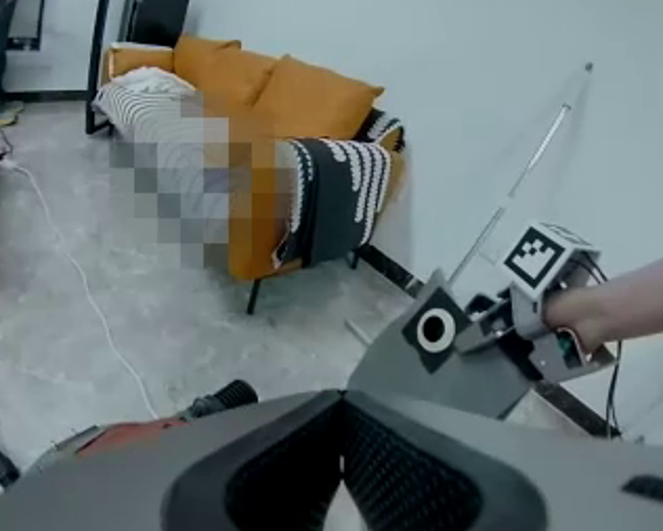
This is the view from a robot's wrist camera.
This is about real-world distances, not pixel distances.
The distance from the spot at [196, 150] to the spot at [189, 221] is 0.23 m.
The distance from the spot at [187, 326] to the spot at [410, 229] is 0.91 m.
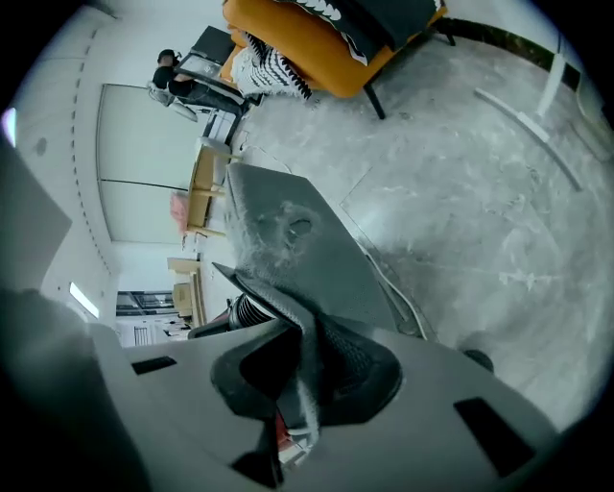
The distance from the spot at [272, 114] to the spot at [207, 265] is 2.87 m.
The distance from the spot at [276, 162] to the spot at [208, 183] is 0.45 m.
